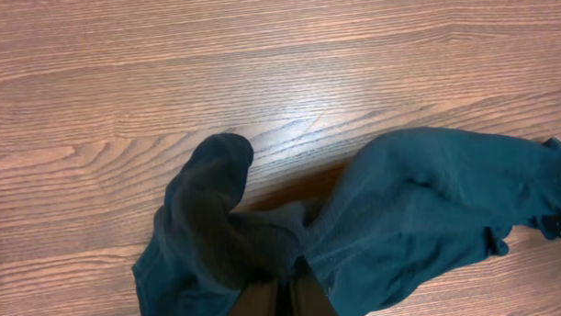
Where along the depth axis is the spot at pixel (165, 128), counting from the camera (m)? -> It's 0.357 m away.
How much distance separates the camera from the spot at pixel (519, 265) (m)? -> About 0.386 m from the camera.
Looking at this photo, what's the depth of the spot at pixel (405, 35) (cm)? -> 38.6 cm from the camera.
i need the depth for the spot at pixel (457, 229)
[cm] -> Approximately 37.2 cm.
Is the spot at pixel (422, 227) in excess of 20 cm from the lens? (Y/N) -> Y
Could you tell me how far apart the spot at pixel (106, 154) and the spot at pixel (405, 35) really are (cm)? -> Looks like 40.1 cm.
